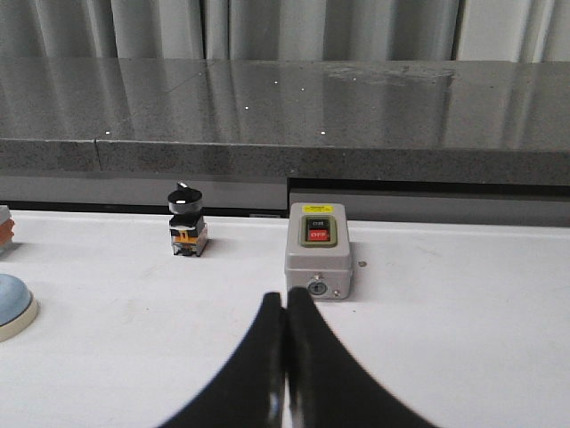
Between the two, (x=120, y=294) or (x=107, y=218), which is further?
(x=107, y=218)

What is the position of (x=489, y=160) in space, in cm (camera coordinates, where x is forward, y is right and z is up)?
(47.7, 22.3, 4.7)

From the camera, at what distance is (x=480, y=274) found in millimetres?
435

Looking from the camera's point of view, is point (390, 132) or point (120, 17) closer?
point (390, 132)

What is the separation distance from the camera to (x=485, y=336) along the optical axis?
357 mm

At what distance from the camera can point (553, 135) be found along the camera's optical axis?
0.521 metres

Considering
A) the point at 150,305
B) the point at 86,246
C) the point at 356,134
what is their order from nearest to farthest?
1. the point at 150,305
2. the point at 86,246
3. the point at 356,134

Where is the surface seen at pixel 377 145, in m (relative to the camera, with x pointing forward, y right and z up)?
(0.489, 0.106, 0.064)

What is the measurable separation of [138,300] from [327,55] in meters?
0.832

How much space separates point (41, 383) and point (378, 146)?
378 mm

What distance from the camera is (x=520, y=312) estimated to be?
1.261 feet

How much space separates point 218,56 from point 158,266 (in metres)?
0.733

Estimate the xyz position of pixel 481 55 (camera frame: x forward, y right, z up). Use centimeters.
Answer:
(101.4, 45.6, 33.8)

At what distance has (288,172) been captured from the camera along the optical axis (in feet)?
1.650

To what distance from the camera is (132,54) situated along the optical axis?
1.087 m

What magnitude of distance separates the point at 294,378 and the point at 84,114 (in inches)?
24.02

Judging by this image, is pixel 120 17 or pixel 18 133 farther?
pixel 120 17

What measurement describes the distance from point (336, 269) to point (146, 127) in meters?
0.320

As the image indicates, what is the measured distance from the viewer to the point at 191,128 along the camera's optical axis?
552 millimetres

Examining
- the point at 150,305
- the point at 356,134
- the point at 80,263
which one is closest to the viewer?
the point at 150,305

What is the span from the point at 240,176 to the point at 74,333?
24.0 centimetres

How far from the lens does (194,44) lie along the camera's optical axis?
3.428 ft

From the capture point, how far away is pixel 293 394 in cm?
9.3
